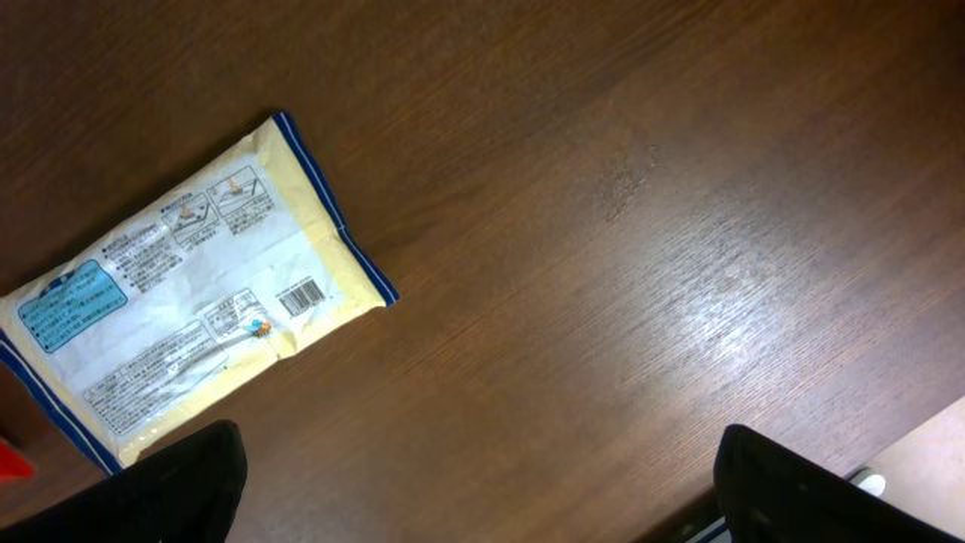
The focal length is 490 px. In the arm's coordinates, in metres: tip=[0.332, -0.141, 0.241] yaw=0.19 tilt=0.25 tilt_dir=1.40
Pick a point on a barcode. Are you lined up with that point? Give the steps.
Barcode: pixel (303, 296)
Going straight down, the gripper lands at: (446, 251)
Error right in the picture ≈ -0.091 m
Error up in the picture ≈ -0.023 m
Picture right, in the arm's axes = (cos(yaw), sin(yaw)) = (cos(0.19), sin(0.19)) = (0.982, 0.189)
Picture up, in the arm's axes = (-sin(yaw), cos(yaw)) = (-0.189, 0.982)
Move = error right × picture right + error up × picture up = -0.091 × (0.982, 0.189) + (-0.023) × (-0.189, 0.982) = (-0.085, -0.040) m
Target = tip + move = (0.332, -0.141) + (-0.085, -0.040) = (0.247, -0.181) m
Length of the move = √((-0.085)² + (-0.040)²) = 0.094 m
Lined up (within 0.02 m)? 0.094 ≥ 0.02, so no
